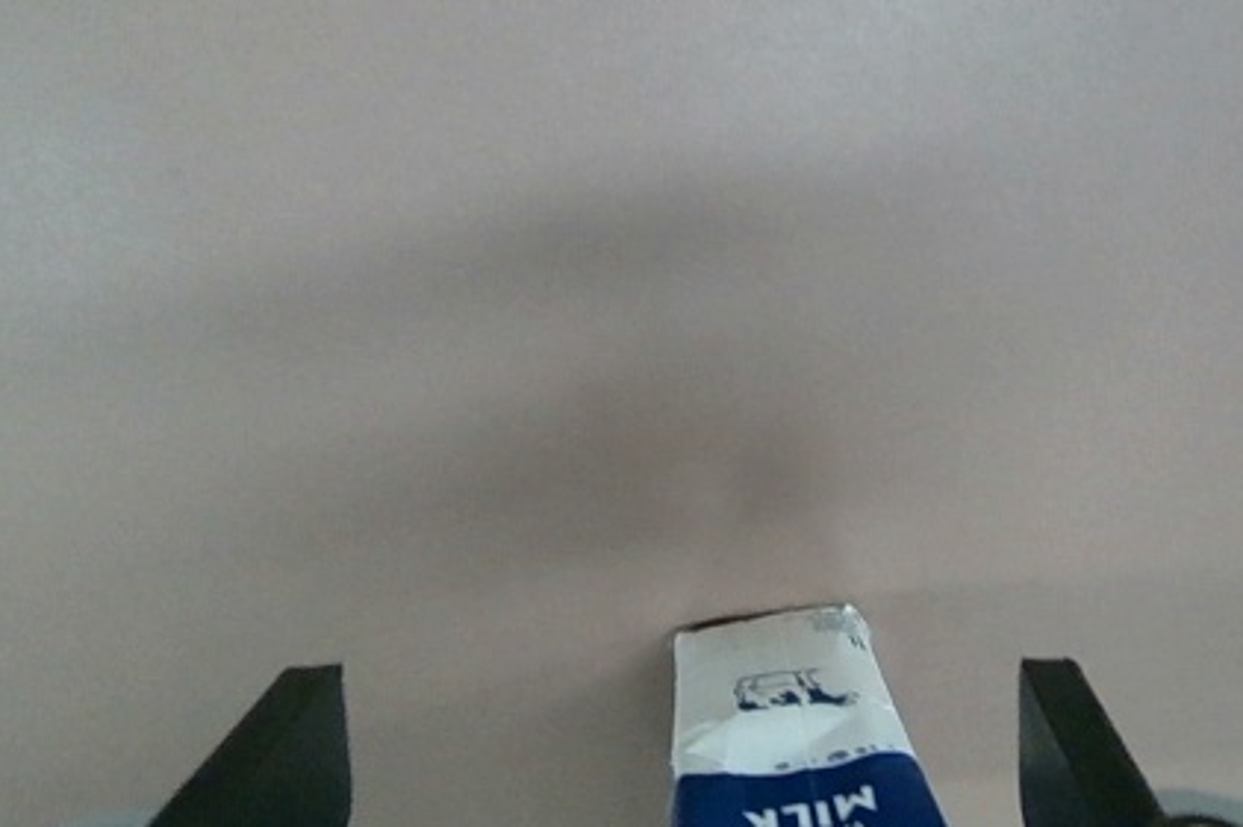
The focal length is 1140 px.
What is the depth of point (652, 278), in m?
0.418
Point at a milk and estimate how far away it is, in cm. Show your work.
Position in the image: (811, 822)
Opposite edges: (673, 785), (929, 785)
Span in pixels = 929 - 673 = 256 px
Real span: about 7.1 cm
Depth = focal length * real span / span in pixels = 1140 * 7.1 / 256 = 31.6 cm
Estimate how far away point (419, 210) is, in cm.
41.4
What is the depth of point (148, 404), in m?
0.424
